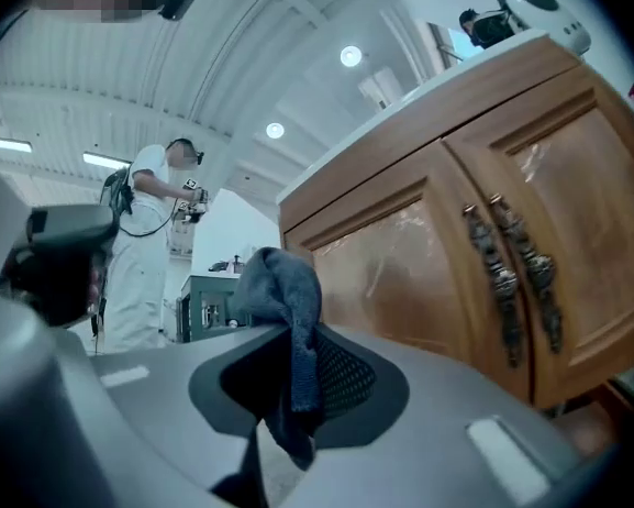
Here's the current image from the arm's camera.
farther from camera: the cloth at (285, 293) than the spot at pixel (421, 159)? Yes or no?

no

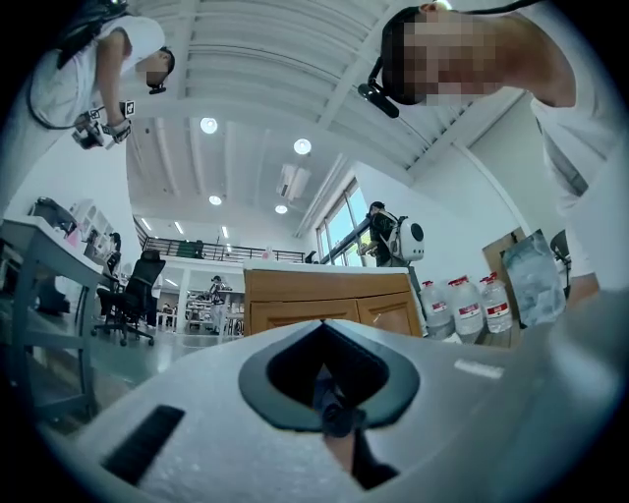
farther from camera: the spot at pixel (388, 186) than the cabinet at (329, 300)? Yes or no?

yes

